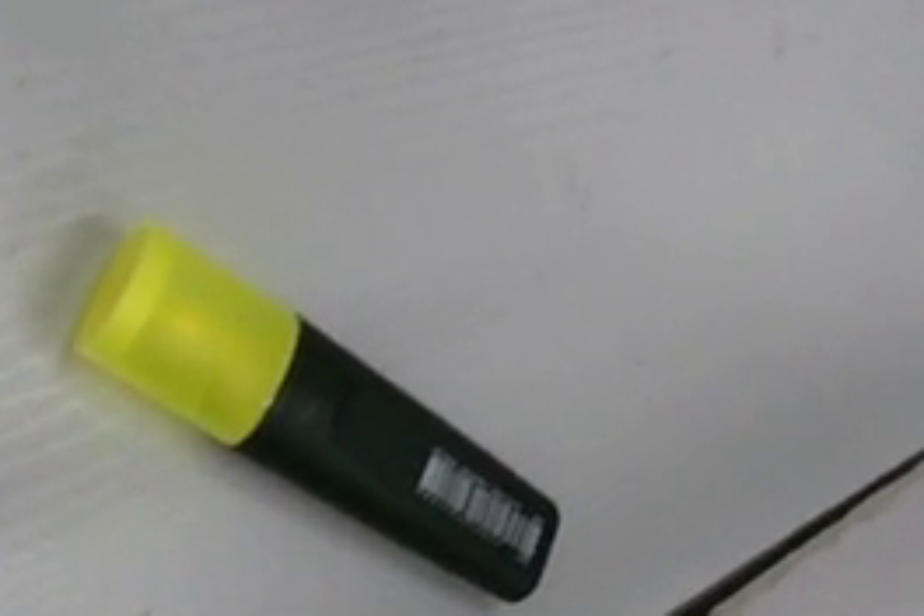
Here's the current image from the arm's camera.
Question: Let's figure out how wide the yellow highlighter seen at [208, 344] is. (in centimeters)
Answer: 2.5 centimeters

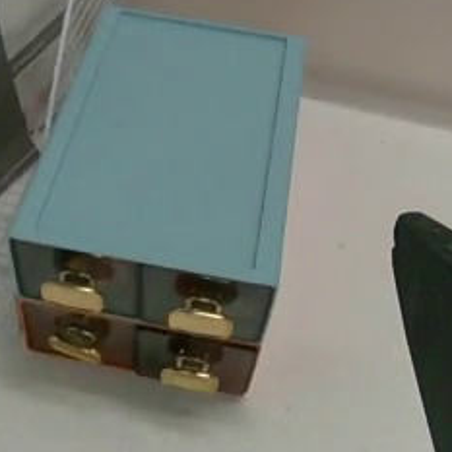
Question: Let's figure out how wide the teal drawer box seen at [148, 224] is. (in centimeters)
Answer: 15.8 centimeters

